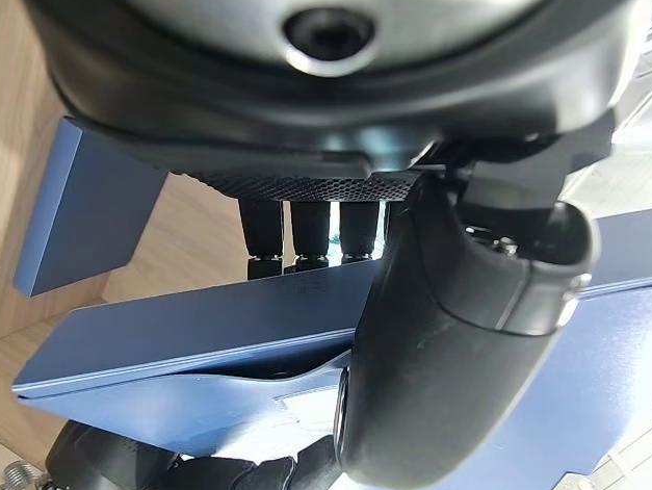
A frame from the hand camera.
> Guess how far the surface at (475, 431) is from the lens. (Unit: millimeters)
74 mm
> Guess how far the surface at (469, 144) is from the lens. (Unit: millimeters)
56 mm
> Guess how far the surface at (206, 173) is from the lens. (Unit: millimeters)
73 mm
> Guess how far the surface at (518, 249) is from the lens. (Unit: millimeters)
58 mm
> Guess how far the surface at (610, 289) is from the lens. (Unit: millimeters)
100 mm
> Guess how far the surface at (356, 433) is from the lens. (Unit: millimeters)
93 mm
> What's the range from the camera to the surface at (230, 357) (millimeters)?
105 mm
